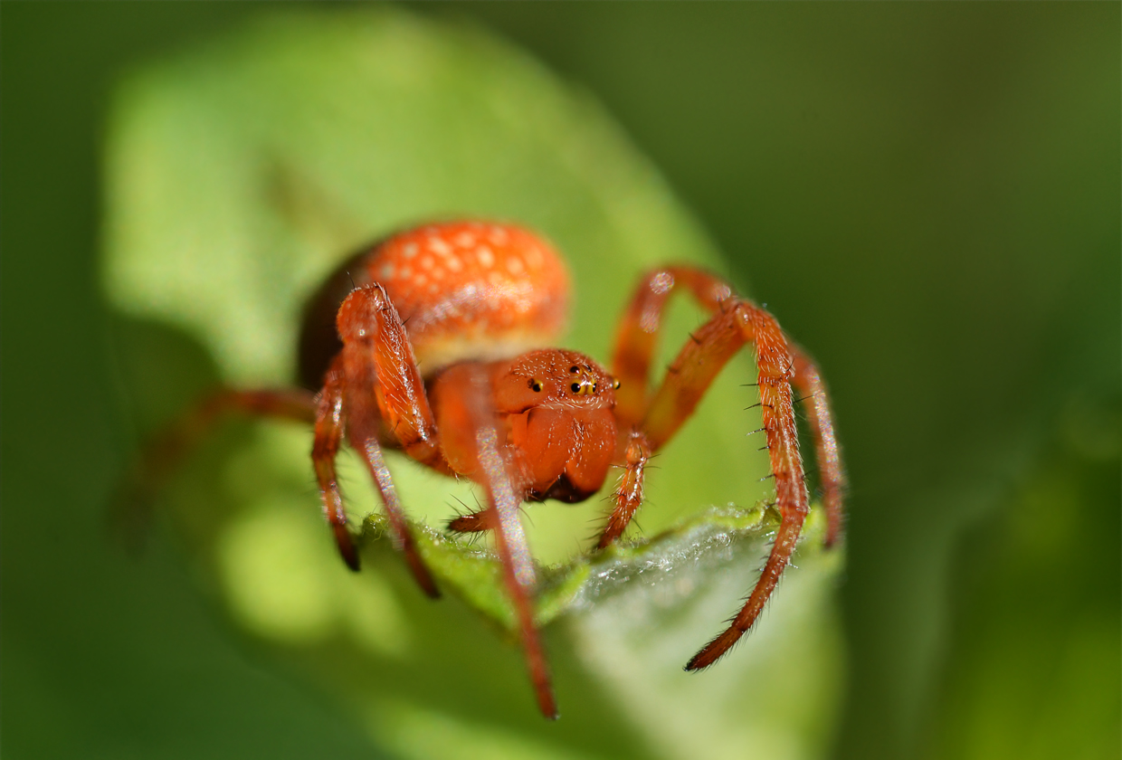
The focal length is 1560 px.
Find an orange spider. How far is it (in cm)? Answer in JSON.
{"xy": [527, 401], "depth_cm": 3.7}
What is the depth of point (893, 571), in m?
0.039
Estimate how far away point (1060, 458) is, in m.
0.033
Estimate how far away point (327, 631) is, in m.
0.033
